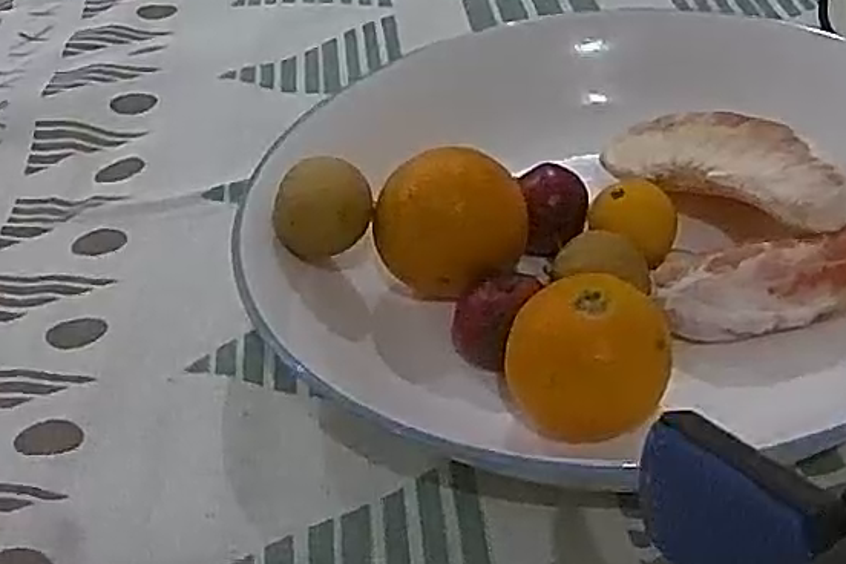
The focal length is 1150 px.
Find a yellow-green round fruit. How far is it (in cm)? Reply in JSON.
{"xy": [327, 200], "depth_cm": 29.3}
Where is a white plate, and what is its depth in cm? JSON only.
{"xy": [547, 89], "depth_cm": 35.3}
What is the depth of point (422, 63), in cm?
35.8
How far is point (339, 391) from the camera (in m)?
0.233
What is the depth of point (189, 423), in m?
0.285
